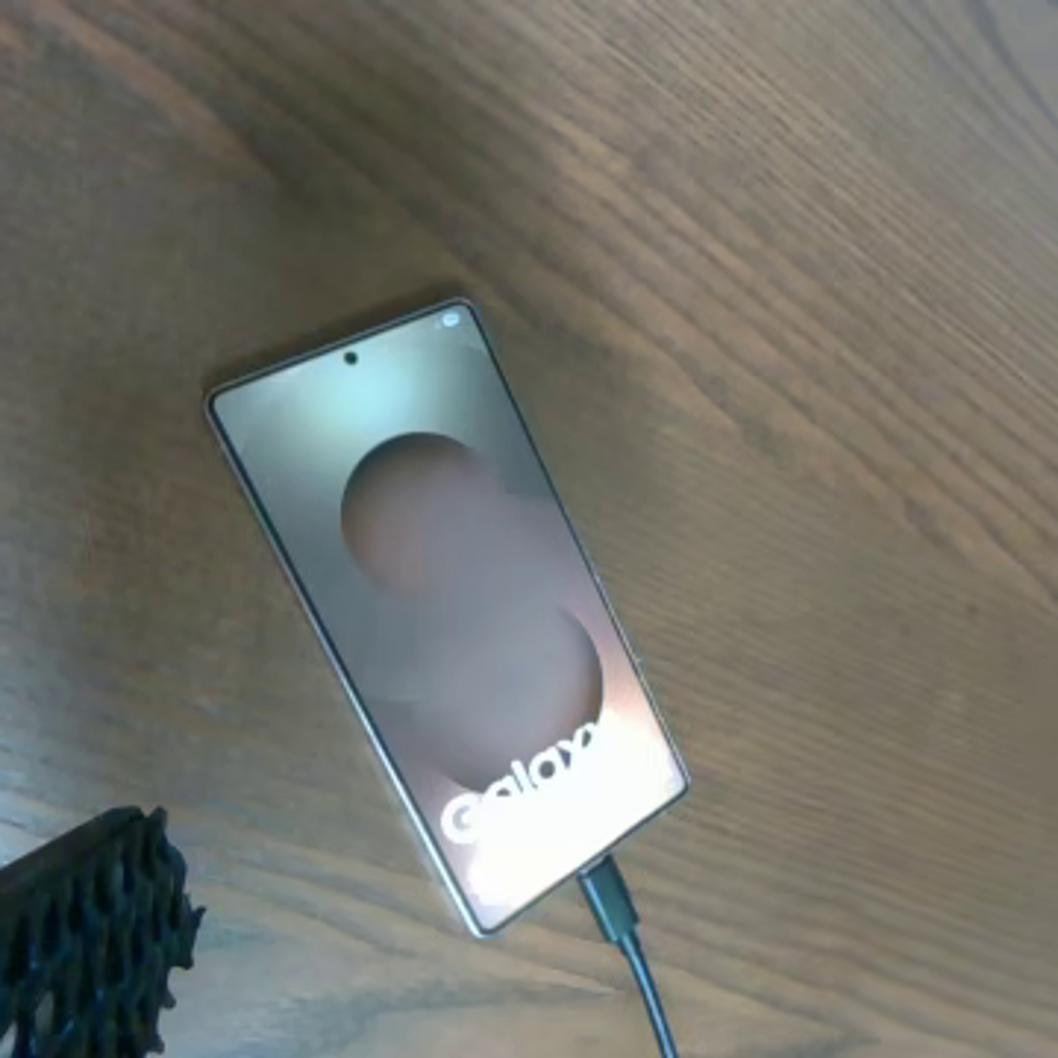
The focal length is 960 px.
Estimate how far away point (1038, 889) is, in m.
0.394
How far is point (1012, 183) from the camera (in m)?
0.419
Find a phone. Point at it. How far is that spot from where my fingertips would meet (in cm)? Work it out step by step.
Where the fingertips would meet: pixel (645, 868), depth ≈ 9.5 cm
Phone: pixel (374, 436), depth ≈ 25.3 cm
Forward = object depth - fingertip depth = 25.3 - 9.5 = 15.8 cm
Right of the fingertips ≈ -7.4 cm
Down from the fingertips ≈ -5.9 cm
Total distance = √(forward² + right² + down²) = √(15.8² + (-7.4)² + (-5.9)²) = 18.4 cm
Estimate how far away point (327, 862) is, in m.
0.249
